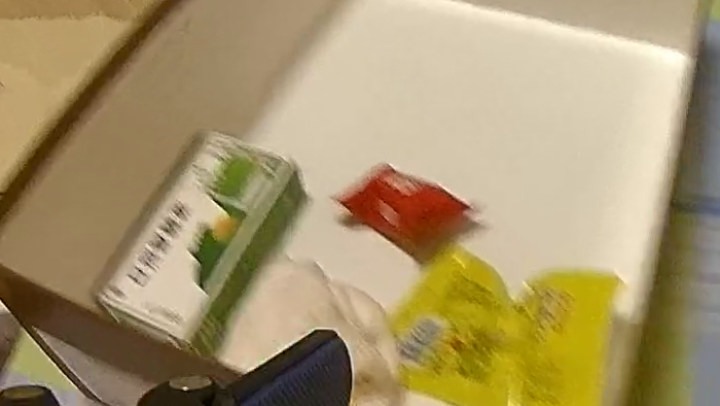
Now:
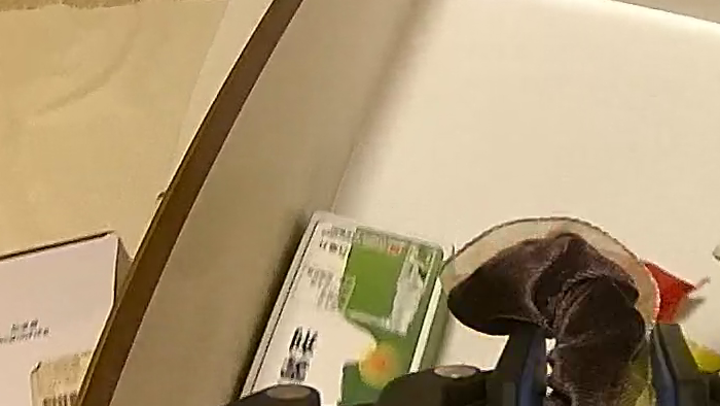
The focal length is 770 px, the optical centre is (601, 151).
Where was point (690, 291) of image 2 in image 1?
[466, 211]
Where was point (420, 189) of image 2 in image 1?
[301, 133]
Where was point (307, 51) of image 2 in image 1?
[208, 18]
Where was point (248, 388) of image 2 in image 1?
[139, 235]
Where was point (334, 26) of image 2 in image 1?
[237, 7]
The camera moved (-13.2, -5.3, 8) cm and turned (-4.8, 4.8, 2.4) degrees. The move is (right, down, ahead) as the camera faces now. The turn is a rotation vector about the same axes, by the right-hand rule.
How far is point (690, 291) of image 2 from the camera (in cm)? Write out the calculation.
In image 1: (466, 211)
Lens distortion: small
Without the rotation = (466, 211) rotated by (4.8, -4.8, -2.4) degrees = (400, 154)
Parallax in x = 400 - 690 = -290 px
Pixels from centre = 400 - 601 = -201 px
Depth = (focal length · move right - pixels from centre · move ahead) / parallax = (770 · (-13.2) - (-201) · 8) / (-290) = (-10164 - (-1608)) / (-290) = -8556 / (-290) = 29.5 cm
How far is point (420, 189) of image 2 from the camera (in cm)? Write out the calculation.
In image 1: (301, 133)
Lens distortion: too large to triangulate
Depth by eye ≈ 32.4 cm
